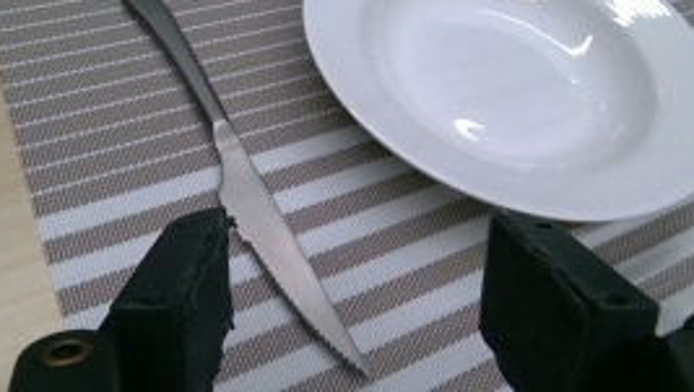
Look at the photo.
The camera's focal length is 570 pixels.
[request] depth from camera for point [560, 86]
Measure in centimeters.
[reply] ~31.2 centimeters.
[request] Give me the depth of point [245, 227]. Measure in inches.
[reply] ~9.1 inches.
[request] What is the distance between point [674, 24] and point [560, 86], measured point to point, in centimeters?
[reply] ~7.1 centimeters.
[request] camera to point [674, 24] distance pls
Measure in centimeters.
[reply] ~31.8 centimeters.
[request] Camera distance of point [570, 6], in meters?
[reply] ~0.334 meters.
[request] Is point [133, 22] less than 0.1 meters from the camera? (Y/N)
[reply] N.
